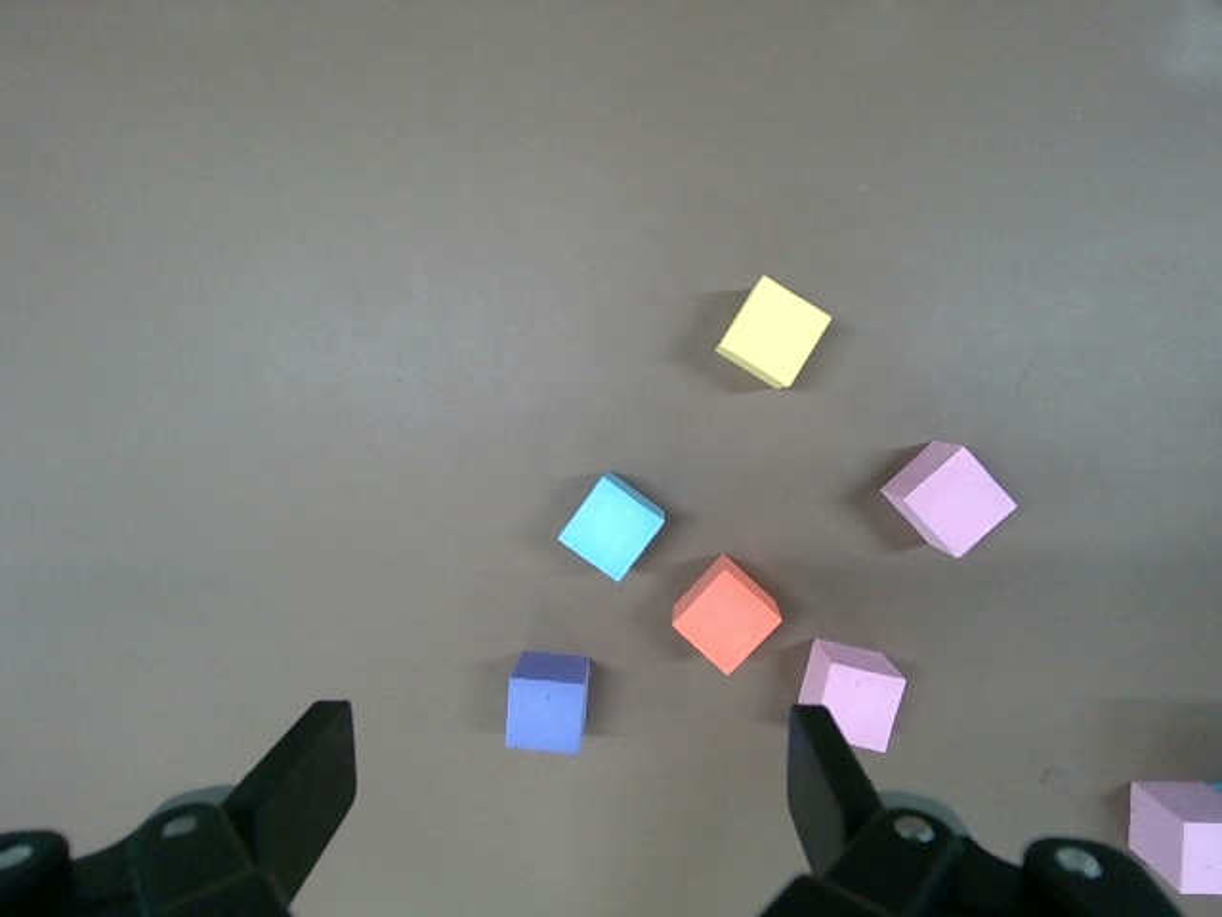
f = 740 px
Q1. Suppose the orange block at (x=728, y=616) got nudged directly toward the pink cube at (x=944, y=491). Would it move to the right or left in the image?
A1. right

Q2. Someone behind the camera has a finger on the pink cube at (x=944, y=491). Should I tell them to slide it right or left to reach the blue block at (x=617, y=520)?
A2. left

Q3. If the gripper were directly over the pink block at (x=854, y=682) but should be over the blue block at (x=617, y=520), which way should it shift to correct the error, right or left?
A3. left

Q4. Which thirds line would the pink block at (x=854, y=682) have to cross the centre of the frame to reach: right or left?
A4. left

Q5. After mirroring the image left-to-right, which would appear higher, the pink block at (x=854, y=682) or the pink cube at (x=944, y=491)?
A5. the pink cube

